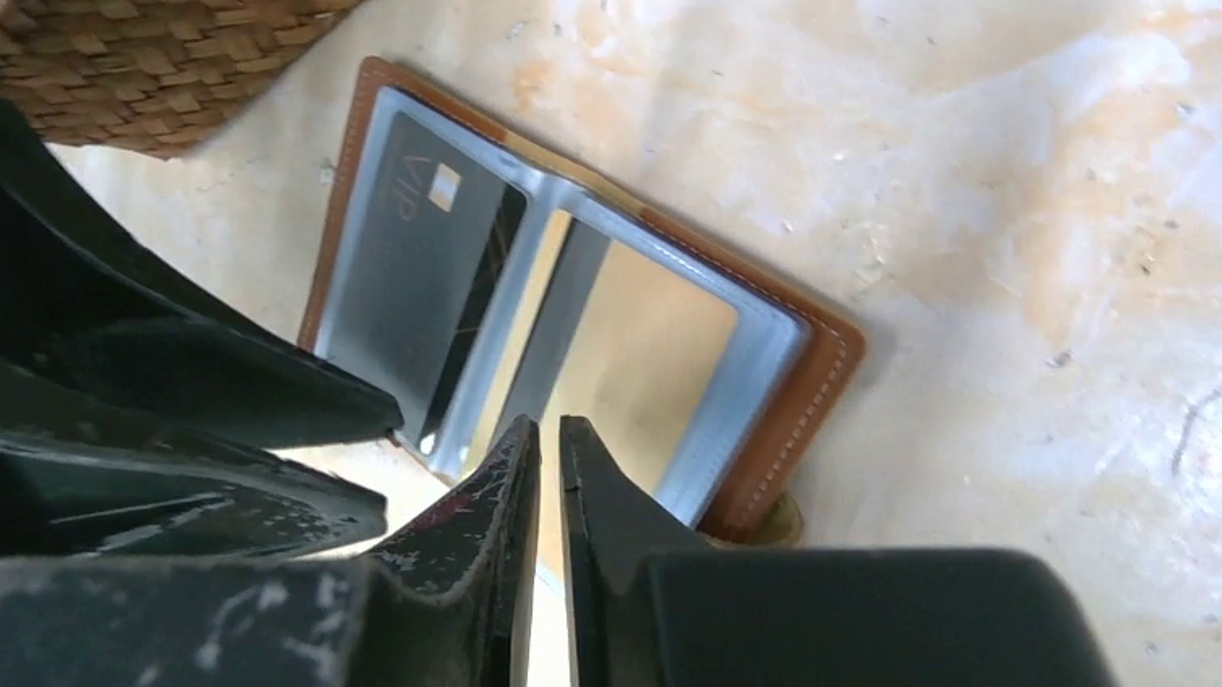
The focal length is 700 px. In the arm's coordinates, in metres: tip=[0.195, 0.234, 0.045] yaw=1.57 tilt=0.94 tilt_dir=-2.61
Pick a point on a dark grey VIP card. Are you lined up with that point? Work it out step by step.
Dark grey VIP card: pixel (442, 211)
Spot straight below the gripper: (604, 409)
Gap right in the image ~ -0.050 m
Gap up in the image ~ 0.048 m
Image right, in the arm's axes = (cos(yaw), sin(yaw)) = (cos(1.57), sin(1.57)) = (0.001, 1.000)
Image up, in the arm's axes = (-sin(yaw), cos(yaw)) = (-1.000, 0.001)
Move = gap right * image right + gap up * image up = -0.050 * (0.001, 1.000) + 0.048 * (-1.000, 0.001) = (-0.048, -0.050) m
New position = tip + move = (0.195, 0.234) + (-0.048, -0.050) = (0.147, 0.184) m
Length of the move = sqrt((-0.048)**2 + (-0.050)**2) = 0.069 m
Lined up (within 0.02 m)? 0.069 >= 0.02, so no
